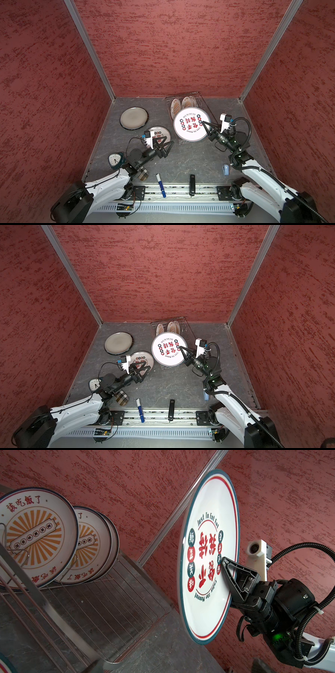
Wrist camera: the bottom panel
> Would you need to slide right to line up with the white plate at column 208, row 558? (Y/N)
Y
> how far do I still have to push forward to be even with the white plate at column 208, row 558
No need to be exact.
I'd say 14 centimetres.
